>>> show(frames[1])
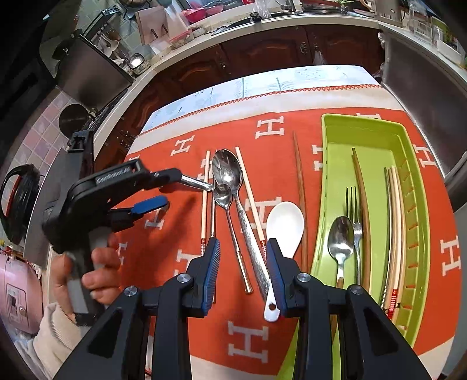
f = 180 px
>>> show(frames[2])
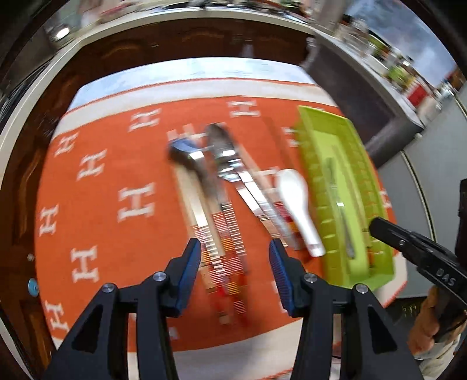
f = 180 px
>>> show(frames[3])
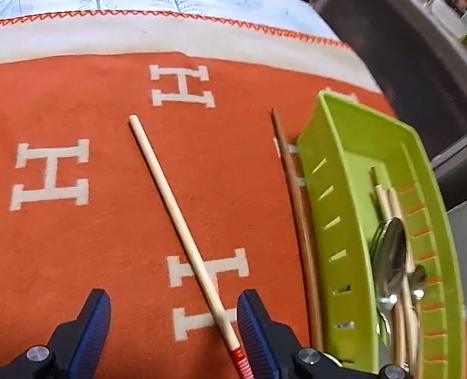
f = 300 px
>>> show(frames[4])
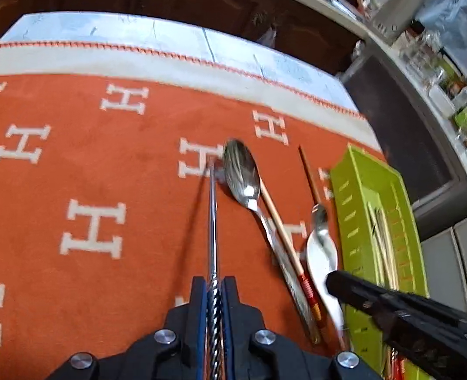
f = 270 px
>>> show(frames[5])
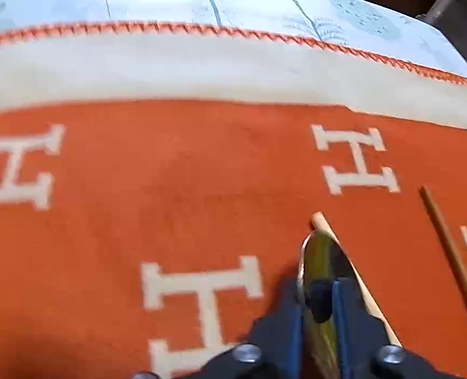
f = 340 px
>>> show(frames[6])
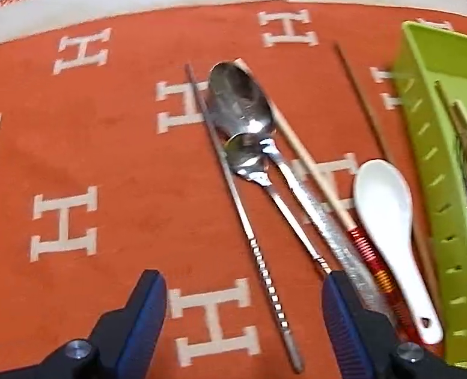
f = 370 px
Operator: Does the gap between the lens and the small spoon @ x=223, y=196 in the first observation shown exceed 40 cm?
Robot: no
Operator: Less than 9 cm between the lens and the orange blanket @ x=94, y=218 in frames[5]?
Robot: no
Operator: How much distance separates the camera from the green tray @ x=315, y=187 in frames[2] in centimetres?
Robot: roughly 23.6 cm
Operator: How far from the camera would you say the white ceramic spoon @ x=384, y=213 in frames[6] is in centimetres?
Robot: roughly 21.9 cm
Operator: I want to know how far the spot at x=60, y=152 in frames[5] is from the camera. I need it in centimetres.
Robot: roughly 13.9 cm
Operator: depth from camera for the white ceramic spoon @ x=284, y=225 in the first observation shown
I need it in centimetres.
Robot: roughly 18.4 cm
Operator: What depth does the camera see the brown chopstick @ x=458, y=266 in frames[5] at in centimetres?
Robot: roughly 14.5 cm
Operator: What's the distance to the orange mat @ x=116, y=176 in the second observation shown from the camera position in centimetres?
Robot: roughly 21.0 cm
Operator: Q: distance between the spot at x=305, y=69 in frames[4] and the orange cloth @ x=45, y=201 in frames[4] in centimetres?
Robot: roughly 50.9 cm
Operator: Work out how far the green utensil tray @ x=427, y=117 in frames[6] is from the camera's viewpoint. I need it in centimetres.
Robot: roughly 22.7 cm
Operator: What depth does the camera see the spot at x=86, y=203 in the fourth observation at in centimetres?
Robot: roughly 18.3 cm
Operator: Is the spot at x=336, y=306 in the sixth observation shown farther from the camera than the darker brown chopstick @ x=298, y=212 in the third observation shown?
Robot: no
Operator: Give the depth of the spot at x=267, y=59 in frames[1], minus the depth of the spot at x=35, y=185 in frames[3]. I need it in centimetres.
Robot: 45.3 cm
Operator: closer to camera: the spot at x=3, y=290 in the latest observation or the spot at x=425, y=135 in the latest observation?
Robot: the spot at x=3, y=290 in the latest observation
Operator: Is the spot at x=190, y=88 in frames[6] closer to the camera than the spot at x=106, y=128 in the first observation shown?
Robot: yes
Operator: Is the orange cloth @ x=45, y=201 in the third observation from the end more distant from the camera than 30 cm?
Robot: no
